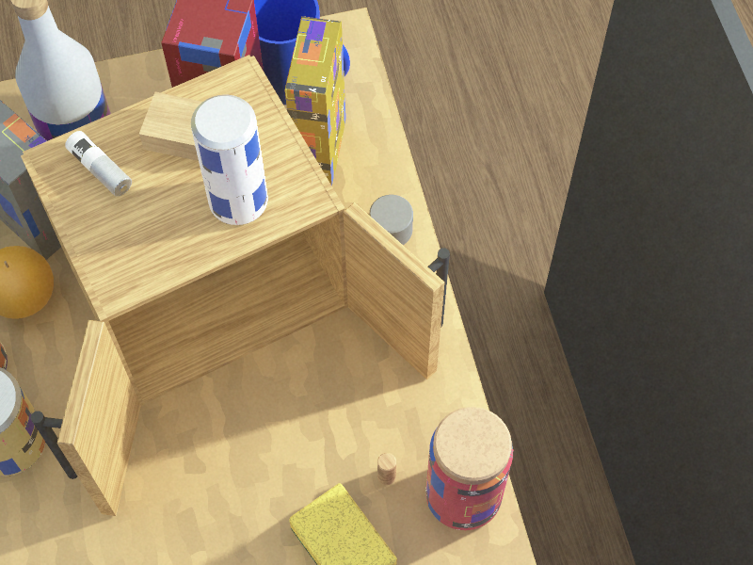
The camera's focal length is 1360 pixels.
(1) Please report the distance between the lens and the spot at pixel (81, 325). Use m. Reply in plain English.
Solution: The picture puts the spot at pixel (81, 325) at a depth of 1.39 meters.
(2) Please report the distance between the lens and the cylinder at (393, 216). Use m. Reply in plain English.
Solution: The cylinder at (393, 216) is at a depth of 1.40 meters.
(3) How far back from the lens is the can at (230, 158), in m? Reply in plain English.
Solution: The z-distance from the camera to the can at (230, 158) is 1.11 meters.
(4) If I'm looking through this camera, how far away is the jar at (468, 468), in m? Reply in plain English.
Solution: The depth of the jar at (468, 468) is 1.17 meters.
(5) I want to know how far the can at (230, 158) is from the jar at (468, 468). Use m. Reply in plain English.
Solution: A straight line from the can at (230, 158) to the jar at (468, 468) would be 0.33 meters long.
